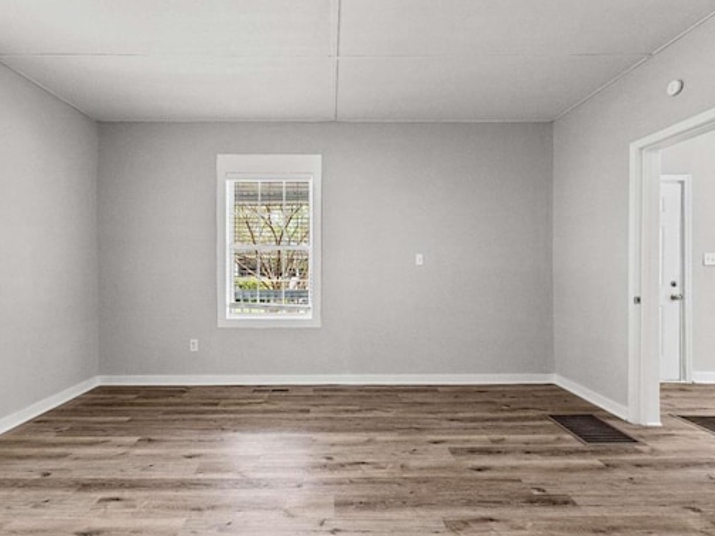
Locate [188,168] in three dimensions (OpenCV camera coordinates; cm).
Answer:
(-170, -100, 522)

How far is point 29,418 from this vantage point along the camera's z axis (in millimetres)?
3954

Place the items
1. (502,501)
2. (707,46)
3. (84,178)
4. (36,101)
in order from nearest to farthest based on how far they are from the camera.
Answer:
(502,501) < (707,46) < (36,101) < (84,178)

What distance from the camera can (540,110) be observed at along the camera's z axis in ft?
16.6

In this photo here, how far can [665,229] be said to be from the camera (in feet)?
18.4

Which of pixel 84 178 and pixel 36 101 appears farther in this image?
pixel 84 178

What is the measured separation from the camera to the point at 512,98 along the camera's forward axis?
185 inches

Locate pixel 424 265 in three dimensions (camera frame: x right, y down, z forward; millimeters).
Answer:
(667, -28, 5386)

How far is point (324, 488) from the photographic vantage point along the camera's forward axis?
9.19ft

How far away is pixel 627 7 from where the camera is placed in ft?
10.2

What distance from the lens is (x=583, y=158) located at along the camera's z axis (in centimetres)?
485

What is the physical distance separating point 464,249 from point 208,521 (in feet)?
12.2

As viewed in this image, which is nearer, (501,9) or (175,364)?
(501,9)

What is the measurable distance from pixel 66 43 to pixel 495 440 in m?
3.89

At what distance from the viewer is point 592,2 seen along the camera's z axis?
9.93 feet

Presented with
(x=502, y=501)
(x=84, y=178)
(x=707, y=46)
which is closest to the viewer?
(x=502, y=501)

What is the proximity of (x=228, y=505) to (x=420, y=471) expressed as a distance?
1.11 meters

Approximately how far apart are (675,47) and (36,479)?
15.4 ft

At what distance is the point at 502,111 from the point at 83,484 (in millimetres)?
4509

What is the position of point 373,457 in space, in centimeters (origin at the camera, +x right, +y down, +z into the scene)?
(9, 117, 329)

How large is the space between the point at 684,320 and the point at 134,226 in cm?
566

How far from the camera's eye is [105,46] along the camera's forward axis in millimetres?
3401

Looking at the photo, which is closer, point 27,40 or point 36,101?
point 27,40
